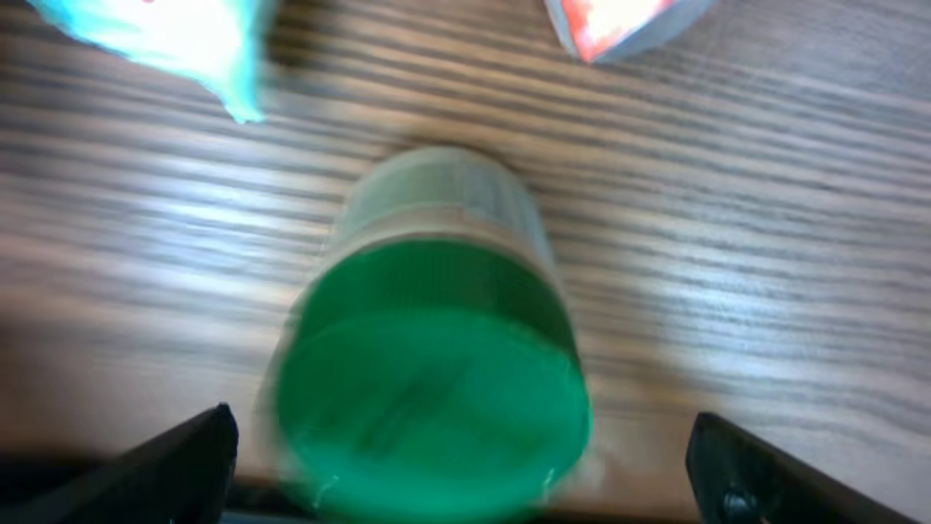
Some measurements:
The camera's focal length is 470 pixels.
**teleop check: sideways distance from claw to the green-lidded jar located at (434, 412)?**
4 millimetres left

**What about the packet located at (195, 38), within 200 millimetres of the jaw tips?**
Yes

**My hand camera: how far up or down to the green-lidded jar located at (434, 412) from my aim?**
12 millimetres up

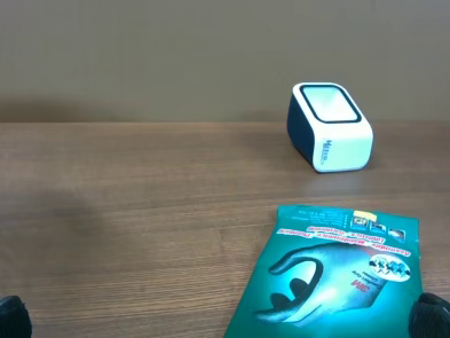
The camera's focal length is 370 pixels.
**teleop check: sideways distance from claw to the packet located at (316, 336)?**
65 millimetres right

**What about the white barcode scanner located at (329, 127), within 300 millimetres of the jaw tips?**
No

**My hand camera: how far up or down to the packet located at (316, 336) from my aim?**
135 millimetres down

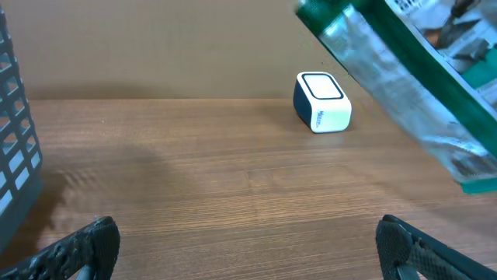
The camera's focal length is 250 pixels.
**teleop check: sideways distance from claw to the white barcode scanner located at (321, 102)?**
136 millimetres right

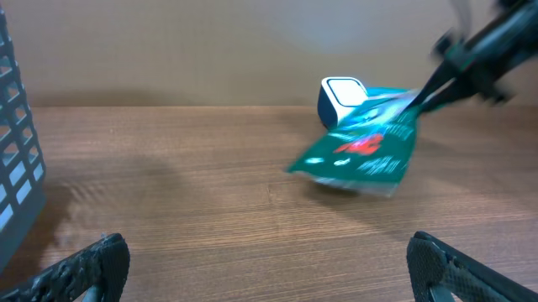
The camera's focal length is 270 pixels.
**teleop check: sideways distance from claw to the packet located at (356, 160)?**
102 millimetres right

